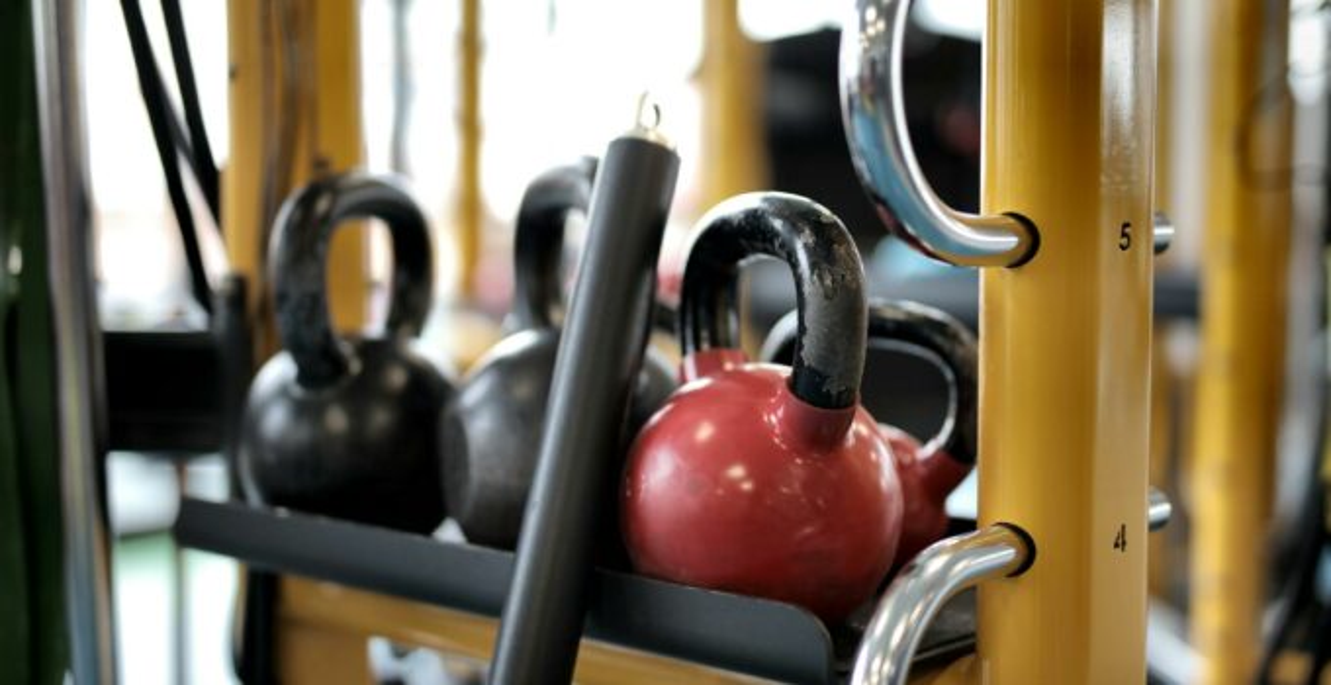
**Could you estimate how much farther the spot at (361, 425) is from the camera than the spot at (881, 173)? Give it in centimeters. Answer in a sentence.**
Compared with the spot at (881, 173), the spot at (361, 425) is farther from the lens by 38cm.

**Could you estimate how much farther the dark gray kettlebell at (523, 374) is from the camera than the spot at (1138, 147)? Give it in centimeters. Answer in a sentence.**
Compared with the spot at (1138, 147), the dark gray kettlebell at (523, 374) is farther from the lens by 19cm.

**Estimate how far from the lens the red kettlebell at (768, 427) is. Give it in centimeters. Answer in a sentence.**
In camera coordinates, the red kettlebell at (768, 427) has a depth of 122cm.

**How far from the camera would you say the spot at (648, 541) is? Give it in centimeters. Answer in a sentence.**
The estimated depth of the spot at (648, 541) from the camera is 125cm.

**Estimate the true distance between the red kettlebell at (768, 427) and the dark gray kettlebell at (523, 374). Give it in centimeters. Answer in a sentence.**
The estimated distance from the dark gray kettlebell at (523, 374) to the red kettlebell at (768, 427) is 23cm.

